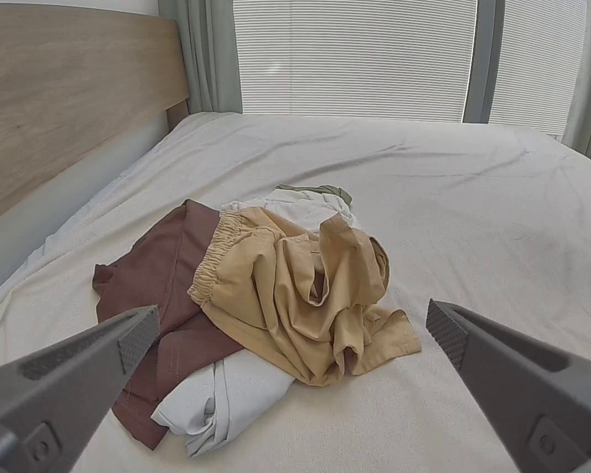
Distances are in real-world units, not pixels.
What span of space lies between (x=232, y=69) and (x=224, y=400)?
4.367ft

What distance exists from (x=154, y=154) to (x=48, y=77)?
16.79 inches

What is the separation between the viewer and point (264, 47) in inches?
47.62

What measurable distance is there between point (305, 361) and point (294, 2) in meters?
1.467

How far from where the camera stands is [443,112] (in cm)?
141.8

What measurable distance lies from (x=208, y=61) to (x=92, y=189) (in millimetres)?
847

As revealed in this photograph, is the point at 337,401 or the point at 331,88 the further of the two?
the point at 331,88

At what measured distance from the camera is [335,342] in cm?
31.8

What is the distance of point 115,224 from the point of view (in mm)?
545

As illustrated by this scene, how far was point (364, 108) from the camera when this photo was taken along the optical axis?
140.1 cm

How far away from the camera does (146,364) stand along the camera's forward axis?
29.0cm

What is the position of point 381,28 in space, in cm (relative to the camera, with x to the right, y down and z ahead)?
(45.2, -101.8, 115.9)

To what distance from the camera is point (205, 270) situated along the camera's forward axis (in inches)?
12.91

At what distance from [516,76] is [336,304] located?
175.4 cm

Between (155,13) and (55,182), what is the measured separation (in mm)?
977

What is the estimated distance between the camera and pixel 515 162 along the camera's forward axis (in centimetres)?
88.9

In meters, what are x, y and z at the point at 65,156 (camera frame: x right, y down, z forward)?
(-0.546, -0.161, 0.543)

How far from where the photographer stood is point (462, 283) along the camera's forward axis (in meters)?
0.467

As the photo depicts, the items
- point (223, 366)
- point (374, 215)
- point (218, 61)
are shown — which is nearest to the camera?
point (223, 366)

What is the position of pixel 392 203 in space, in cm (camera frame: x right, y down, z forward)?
(23.1, -7.3, 66.8)

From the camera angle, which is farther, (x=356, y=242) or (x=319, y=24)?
(x=319, y=24)

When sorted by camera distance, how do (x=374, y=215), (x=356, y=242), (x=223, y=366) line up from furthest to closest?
(x=374, y=215)
(x=356, y=242)
(x=223, y=366)
